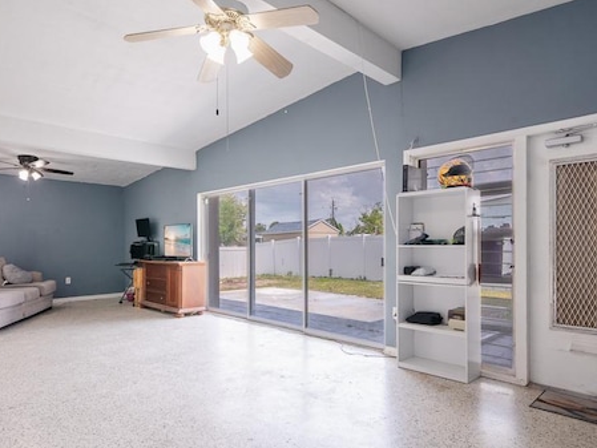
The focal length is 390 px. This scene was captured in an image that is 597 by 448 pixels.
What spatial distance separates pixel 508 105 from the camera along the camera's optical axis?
3.39 metres

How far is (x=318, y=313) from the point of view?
6.34 m

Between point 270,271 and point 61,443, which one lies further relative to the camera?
point 270,271

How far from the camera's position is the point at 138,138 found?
5.93 metres

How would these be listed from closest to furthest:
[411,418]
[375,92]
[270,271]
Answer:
[411,418] → [375,92] → [270,271]

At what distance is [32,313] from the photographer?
19.1 ft

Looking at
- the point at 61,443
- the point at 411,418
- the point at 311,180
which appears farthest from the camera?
the point at 311,180

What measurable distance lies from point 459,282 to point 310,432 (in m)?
1.79

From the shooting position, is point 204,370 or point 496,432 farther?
point 204,370

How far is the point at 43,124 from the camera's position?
195 inches

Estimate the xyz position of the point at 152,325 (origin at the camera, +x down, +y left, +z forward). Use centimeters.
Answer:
(145, 210, 543)

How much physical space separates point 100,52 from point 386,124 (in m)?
2.89

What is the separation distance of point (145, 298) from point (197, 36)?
188 inches

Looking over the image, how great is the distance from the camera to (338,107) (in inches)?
181

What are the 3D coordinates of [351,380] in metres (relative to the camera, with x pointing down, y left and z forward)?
(1.31, -0.44, 3.25)

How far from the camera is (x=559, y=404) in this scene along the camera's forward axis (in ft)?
9.26

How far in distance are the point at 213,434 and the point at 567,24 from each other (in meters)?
3.82

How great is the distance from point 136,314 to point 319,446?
4.95m

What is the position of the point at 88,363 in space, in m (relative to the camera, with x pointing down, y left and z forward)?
(1.35, 2.04, 3.63)

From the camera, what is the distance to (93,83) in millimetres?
4238

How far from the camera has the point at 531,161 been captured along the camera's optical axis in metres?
3.30

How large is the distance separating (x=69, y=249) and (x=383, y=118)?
22.1 ft

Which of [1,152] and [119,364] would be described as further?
[1,152]
